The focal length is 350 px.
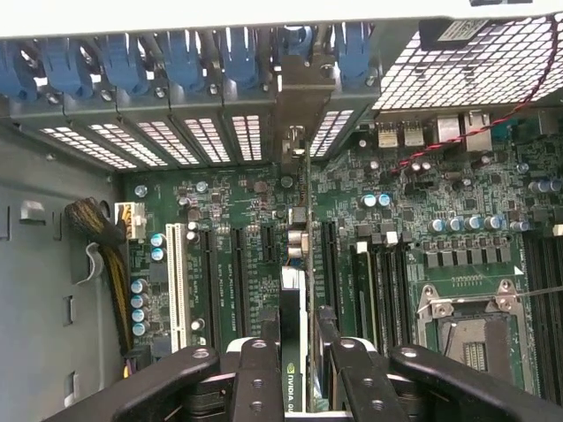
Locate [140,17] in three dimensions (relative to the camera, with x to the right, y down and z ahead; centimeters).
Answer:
(-3.8, -5.2, 9.4)

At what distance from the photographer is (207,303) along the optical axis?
23.0 centimetres

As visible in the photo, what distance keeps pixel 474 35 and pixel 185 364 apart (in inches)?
5.28

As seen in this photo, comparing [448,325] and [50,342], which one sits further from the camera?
[448,325]

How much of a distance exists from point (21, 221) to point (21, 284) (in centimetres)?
2.6

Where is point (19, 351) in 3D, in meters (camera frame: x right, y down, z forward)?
(-0.106, 0.057, 0.138)

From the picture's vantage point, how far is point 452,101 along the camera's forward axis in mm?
205

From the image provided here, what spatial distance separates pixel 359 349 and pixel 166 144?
0.448 ft

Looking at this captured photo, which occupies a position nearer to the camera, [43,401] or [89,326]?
[43,401]

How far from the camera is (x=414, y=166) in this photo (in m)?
0.234

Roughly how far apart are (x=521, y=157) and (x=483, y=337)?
0.130 meters

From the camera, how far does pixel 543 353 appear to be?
0.769ft

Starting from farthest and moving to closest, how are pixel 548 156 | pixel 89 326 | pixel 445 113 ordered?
pixel 548 156
pixel 445 113
pixel 89 326

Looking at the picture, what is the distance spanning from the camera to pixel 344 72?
0.128 m

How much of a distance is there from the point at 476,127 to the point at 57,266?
25.1 cm

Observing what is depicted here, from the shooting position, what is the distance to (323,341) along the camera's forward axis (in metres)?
0.118

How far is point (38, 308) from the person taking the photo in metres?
0.151

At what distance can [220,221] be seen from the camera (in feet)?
0.777

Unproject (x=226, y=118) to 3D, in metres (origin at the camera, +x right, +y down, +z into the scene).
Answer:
(-0.023, -0.039, 0.149)

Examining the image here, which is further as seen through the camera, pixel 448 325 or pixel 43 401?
pixel 448 325

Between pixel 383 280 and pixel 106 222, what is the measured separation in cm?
17.2

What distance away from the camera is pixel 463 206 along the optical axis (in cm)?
24.4

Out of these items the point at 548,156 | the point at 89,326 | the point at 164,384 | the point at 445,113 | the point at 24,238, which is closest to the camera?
the point at 164,384
